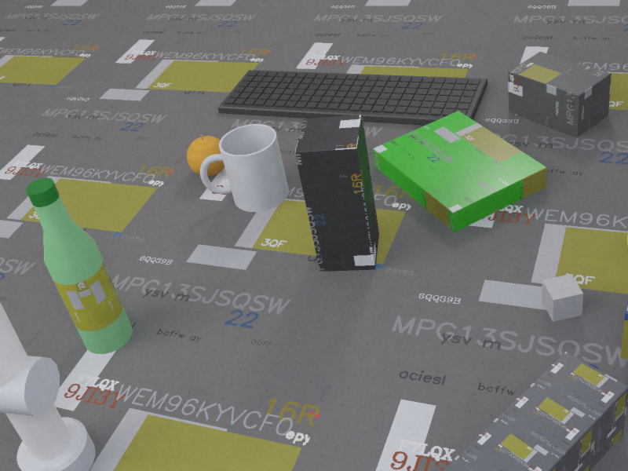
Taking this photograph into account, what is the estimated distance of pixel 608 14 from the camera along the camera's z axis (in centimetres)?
145.0

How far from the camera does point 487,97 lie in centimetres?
130.0

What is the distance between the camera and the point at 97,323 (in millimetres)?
957

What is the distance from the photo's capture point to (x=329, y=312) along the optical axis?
0.98 meters

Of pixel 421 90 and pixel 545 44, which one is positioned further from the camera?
pixel 545 44

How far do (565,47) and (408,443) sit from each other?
843mm

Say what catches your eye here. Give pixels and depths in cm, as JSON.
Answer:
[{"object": "box", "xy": [459, 169], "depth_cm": 110.5}, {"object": "mug", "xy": [253, 171], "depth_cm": 111.9}]

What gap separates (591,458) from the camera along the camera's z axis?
749mm

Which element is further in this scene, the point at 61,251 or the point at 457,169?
the point at 457,169

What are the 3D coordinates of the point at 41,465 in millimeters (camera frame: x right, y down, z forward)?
(-276, 233, 827)

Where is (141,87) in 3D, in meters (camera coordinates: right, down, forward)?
(-0.322, -0.277, 1.527)

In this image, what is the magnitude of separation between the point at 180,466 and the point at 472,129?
0.63m

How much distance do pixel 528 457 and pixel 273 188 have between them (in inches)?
22.39

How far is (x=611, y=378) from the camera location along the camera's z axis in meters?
0.75

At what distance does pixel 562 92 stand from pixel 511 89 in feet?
0.31

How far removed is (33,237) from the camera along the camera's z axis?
3.949 feet

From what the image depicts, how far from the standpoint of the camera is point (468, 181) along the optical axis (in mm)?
1082
